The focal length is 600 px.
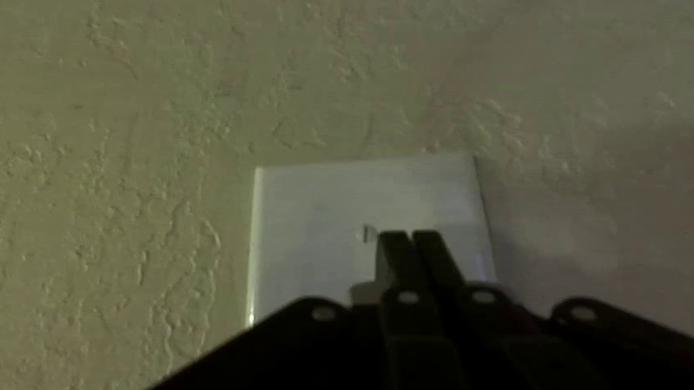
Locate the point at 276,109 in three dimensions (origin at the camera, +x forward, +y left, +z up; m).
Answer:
(0.245, 0.029, 0.034)

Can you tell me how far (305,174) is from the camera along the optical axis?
225mm

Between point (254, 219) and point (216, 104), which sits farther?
point (216, 104)

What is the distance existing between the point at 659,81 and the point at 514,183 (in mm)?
73

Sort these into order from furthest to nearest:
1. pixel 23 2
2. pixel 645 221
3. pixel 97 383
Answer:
pixel 23 2 → pixel 645 221 → pixel 97 383

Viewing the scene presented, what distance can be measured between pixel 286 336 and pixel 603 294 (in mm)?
123

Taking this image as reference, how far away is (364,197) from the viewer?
217 mm

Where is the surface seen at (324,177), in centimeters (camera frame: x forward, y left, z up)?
(22.4, 0.8, 0.6)

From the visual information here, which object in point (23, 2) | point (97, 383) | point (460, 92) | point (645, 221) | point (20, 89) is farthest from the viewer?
point (23, 2)

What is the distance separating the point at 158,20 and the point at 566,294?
0.701 feet

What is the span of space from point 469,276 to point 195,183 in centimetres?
10.7

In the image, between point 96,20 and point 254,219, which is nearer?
point 254,219

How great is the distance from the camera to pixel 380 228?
209 millimetres

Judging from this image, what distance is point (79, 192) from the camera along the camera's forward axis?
22.9cm

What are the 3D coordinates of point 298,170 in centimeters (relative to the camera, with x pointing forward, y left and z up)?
(22.6, 1.8, 0.9)

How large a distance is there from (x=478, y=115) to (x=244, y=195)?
0.09 m

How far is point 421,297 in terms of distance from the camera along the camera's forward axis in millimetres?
129

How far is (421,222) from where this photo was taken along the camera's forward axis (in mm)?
209

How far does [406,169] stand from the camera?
0.731 feet

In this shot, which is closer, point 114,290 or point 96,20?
point 114,290

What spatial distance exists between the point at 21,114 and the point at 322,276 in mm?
157

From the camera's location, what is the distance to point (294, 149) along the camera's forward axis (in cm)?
23.3

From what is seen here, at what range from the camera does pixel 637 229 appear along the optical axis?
204 mm
